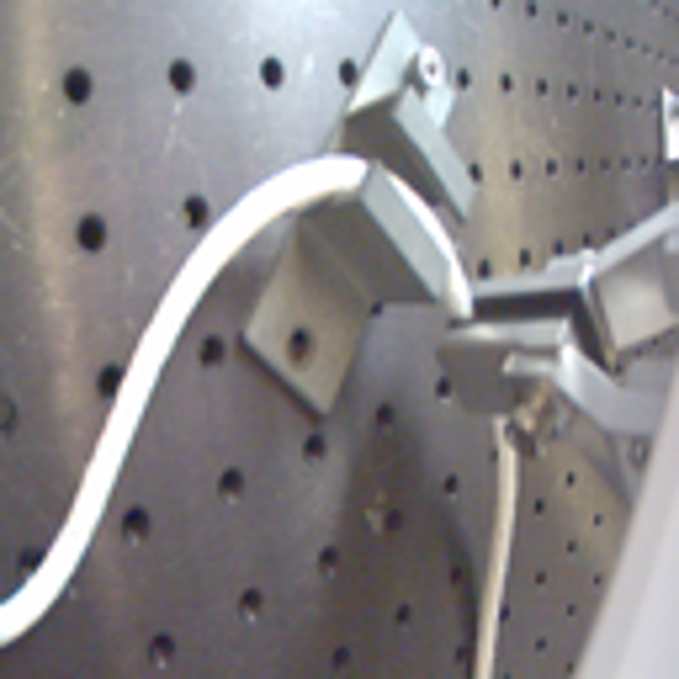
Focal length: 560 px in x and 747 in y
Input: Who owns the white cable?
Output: I can't tell from the photo who owns it.
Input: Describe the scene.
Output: A thick white cable or tube curves up from the lower left and over a grey angled bracket. Behind it is a grey metal surface dotted with rows of dark holes. More grey metal parts are on the right, with a thin pale cord hanging below them.
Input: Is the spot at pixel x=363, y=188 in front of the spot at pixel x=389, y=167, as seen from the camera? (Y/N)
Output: Y.
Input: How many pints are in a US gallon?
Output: 8 pints
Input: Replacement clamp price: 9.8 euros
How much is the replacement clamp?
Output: The replacement clamp costs 9.8 euros.
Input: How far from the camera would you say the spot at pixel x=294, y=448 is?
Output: Roughly 0.139m.
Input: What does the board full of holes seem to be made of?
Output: Metal
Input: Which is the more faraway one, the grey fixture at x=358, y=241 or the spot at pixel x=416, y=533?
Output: The spot at pixel x=416, y=533.
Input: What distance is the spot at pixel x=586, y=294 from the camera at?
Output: Roughly 0.109m.
